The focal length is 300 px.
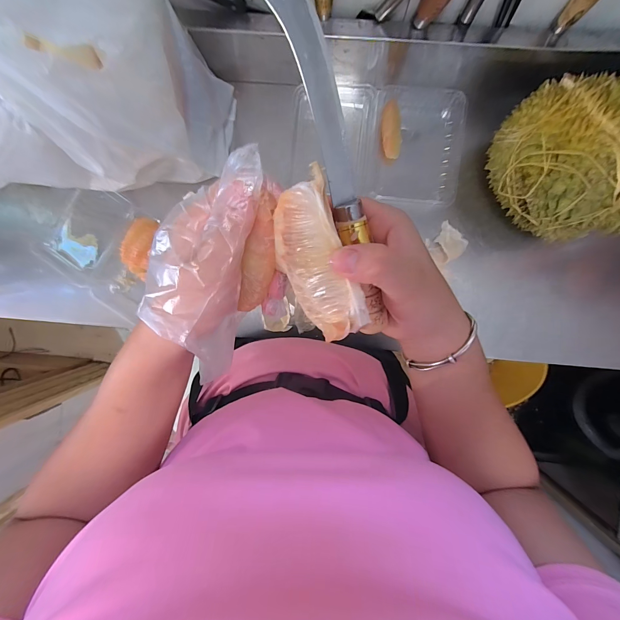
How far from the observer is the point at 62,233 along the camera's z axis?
521 millimetres

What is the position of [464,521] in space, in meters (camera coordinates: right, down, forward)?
(0.091, 0.125, 0.177)

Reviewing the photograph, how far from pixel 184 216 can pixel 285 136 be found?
386 millimetres

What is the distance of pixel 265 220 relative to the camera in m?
0.183

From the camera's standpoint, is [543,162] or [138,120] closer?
[138,120]

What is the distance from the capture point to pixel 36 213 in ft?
1.693

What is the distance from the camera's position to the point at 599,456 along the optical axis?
38.63 inches

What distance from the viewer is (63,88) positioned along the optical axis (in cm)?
23.7

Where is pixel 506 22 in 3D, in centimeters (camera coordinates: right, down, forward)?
(24.9, -36.3, 38.1)

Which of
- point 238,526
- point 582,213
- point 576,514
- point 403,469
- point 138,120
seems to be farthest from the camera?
point 576,514

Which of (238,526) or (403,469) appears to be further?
(403,469)

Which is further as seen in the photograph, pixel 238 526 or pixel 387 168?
pixel 387 168

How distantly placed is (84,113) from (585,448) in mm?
1508

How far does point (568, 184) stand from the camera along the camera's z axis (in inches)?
13.68

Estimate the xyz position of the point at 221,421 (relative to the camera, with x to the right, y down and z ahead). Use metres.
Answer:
(-0.080, 0.102, 0.274)

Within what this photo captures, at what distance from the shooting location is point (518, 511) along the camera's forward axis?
248mm

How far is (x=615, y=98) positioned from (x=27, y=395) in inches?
55.81

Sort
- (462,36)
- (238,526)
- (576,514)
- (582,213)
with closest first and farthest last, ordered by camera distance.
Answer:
1. (238,526)
2. (582,213)
3. (462,36)
4. (576,514)

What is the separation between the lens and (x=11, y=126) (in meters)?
0.256

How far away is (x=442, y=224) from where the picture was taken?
491 mm

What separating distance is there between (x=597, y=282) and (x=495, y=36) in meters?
0.412

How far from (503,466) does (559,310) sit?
37.6 centimetres

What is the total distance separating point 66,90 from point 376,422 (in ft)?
1.250
